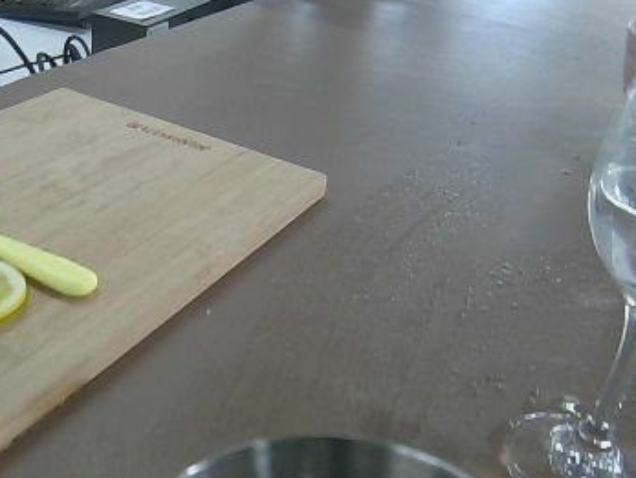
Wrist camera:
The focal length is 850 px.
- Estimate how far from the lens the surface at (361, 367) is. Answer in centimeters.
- That's 44 cm.
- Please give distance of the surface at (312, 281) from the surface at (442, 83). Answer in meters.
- 0.42 m or so.
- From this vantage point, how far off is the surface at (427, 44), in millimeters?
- About 992 mm.
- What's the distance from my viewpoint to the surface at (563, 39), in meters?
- Roughly 1.08 m.
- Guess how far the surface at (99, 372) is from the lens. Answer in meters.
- That's 0.40 m.
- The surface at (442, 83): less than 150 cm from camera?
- yes
